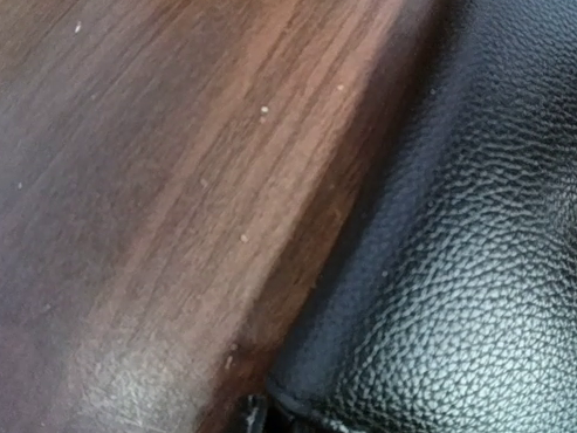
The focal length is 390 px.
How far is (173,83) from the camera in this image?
0.11m

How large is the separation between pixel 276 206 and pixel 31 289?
0.252ft

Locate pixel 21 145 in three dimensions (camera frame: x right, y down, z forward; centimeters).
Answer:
(-8.3, -2.2, 10.3)

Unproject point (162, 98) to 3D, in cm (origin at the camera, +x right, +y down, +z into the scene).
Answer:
(-3.6, -3.4, 10.6)

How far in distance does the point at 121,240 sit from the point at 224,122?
43 mm

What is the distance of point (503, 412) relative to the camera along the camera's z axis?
0.229 ft

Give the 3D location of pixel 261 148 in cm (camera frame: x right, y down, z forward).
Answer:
(-0.7, -1.8, 10.5)

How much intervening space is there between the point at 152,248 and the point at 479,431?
3.60 inches

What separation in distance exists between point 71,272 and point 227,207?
49mm

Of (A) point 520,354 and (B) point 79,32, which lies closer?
(A) point 520,354

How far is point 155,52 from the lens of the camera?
107 mm

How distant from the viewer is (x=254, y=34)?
0.11m

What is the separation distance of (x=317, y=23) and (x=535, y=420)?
0.12 meters

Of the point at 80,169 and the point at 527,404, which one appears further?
the point at 80,169

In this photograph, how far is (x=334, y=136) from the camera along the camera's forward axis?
0.11 meters

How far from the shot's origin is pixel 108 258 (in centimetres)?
10.0

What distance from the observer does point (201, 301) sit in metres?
0.10

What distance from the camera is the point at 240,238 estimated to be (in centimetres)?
10.2

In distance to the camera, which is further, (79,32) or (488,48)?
(79,32)

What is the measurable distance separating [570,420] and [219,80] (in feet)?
0.42

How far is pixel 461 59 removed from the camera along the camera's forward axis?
3.46 inches
